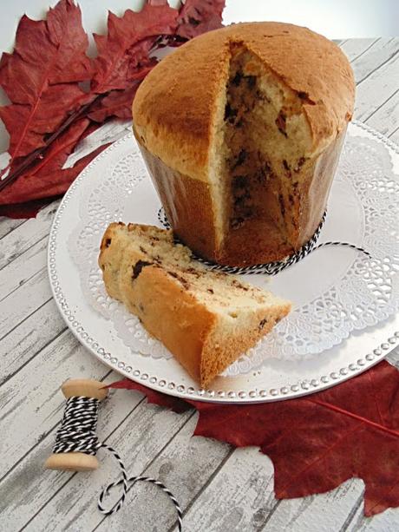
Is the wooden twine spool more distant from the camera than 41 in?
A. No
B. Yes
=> A. No
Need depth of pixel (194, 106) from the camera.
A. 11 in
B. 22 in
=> B. 22 in
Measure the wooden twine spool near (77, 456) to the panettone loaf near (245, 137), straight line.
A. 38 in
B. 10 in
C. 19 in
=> B. 10 in
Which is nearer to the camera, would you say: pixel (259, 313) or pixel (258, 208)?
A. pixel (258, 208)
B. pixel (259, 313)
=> B. pixel (259, 313)
